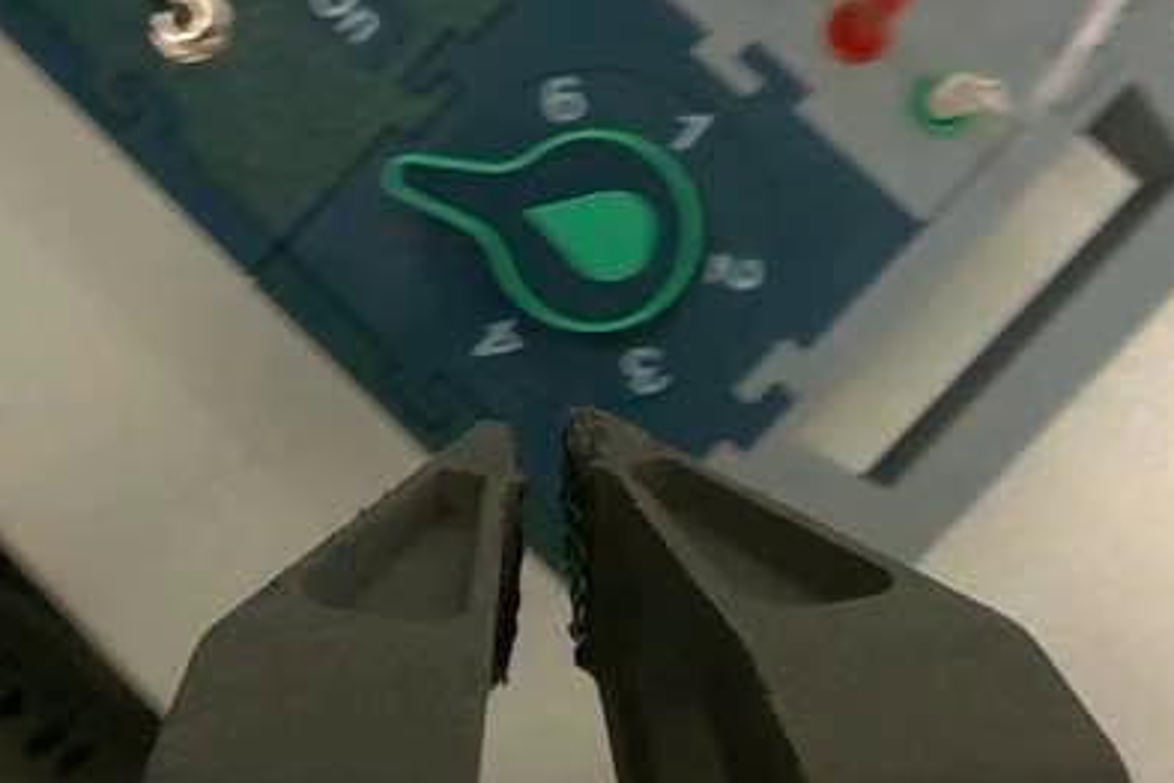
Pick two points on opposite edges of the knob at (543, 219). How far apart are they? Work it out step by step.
Physical size ≈ 3.7 cm
Edge pixels: (543, 141), (543, 321)
Size in the image = 321 - 141 = 180 px
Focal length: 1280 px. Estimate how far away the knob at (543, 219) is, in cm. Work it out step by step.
Distance = focal length * physical size / size in the image = 1280 * 3.7 / 180 = 26.3 cm
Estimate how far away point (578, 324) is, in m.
0.26
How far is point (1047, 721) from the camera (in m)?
0.07
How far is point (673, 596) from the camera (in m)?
0.10
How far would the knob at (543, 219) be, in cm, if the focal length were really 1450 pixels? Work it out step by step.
Distance = focal length * physical size / size in the image = 1450 * 3.7 / 180 = 29.8 cm
